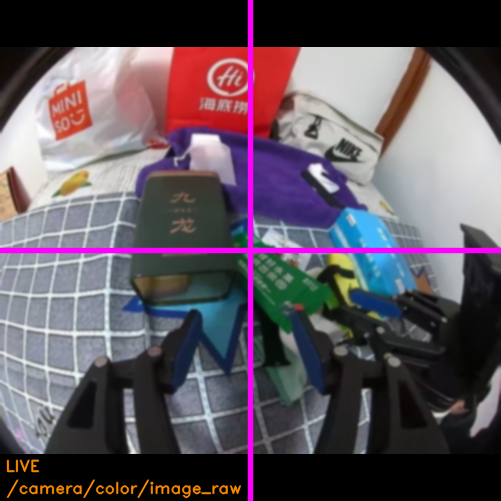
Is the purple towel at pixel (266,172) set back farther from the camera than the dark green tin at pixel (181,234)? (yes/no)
yes
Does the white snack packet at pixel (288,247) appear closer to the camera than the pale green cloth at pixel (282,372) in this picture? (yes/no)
no
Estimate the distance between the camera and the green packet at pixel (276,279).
0.170 m
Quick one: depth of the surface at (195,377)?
0.135 m
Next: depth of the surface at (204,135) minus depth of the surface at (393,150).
-0.194 m
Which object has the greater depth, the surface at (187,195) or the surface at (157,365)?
the surface at (187,195)
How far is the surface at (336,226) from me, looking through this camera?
0.258 m
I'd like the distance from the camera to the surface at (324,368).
0.068 m
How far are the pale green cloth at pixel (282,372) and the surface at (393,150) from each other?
0.814 m
